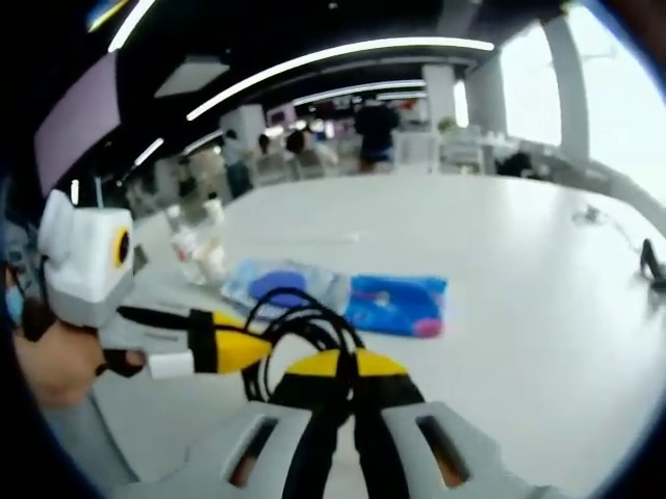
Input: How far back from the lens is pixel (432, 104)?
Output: 4178 mm
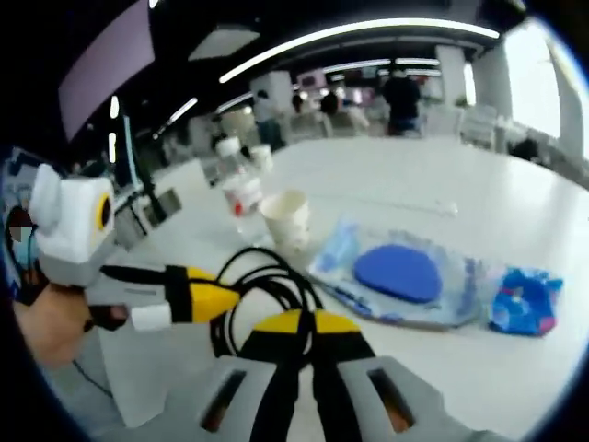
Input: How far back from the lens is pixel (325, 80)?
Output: 2618 mm
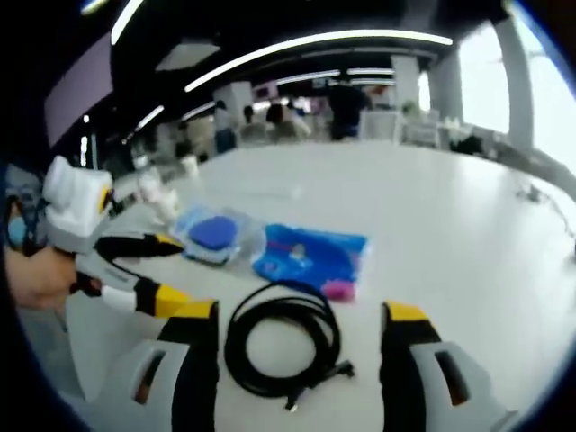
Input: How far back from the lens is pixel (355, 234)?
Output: 280 mm
